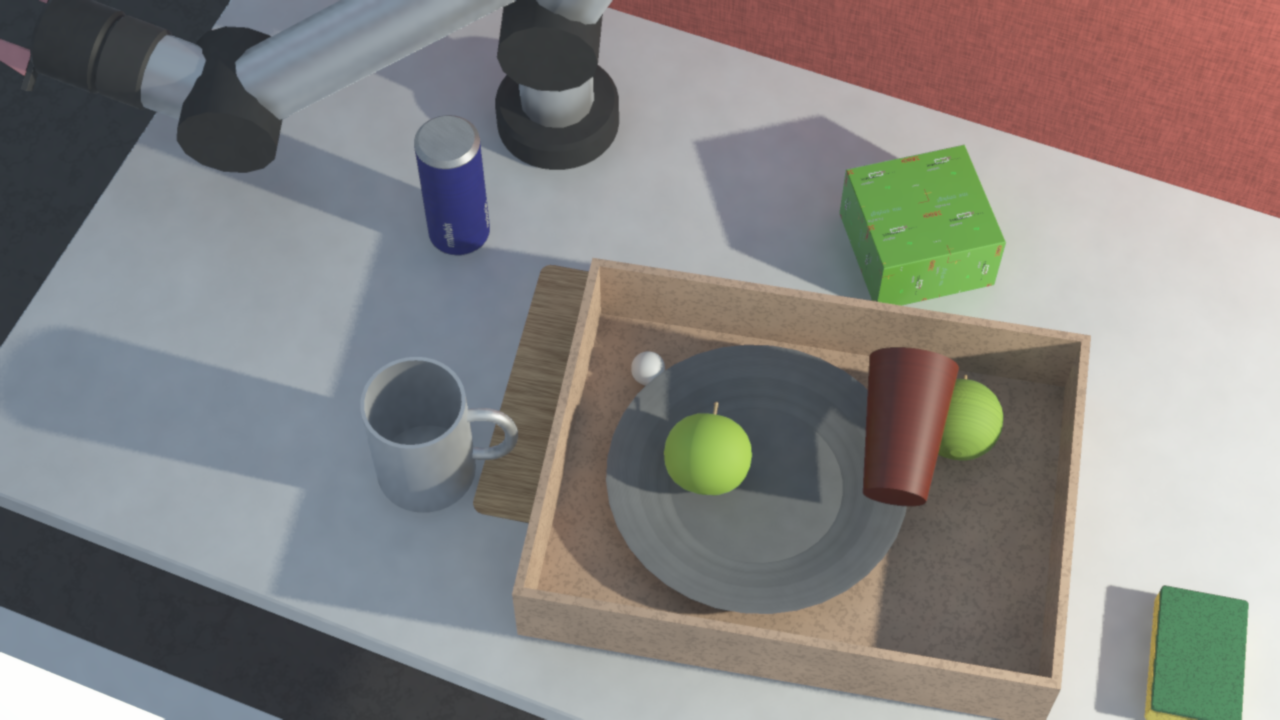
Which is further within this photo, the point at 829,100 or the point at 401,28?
the point at 829,100

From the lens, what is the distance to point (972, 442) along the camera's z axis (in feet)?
5.11

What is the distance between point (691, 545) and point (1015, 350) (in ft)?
1.00

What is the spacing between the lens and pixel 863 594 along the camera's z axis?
1.54 metres

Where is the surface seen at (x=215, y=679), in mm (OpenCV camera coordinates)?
(-533, 401, 2520)

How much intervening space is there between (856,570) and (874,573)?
0.092 feet

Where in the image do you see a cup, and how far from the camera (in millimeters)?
(905, 422), 1505 millimeters

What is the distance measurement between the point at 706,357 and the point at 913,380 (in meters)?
0.19

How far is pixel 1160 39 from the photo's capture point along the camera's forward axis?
5.914 ft

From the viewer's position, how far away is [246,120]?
1.62 m

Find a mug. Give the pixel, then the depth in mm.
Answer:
(420,417), 1607 mm

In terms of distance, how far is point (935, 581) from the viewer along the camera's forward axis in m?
1.55

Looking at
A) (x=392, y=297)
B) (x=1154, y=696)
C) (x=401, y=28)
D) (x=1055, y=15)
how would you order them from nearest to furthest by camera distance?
(x=1154, y=696) → (x=401, y=28) → (x=392, y=297) → (x=1055, y=15)

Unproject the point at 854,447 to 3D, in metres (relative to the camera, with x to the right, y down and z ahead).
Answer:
(0.171, 0.070, 1.596)

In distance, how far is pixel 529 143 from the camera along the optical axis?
1.73 metres

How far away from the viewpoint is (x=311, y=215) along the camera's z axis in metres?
1.73

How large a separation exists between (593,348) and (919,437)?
0.30 m

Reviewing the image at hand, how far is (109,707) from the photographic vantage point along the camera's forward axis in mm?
922
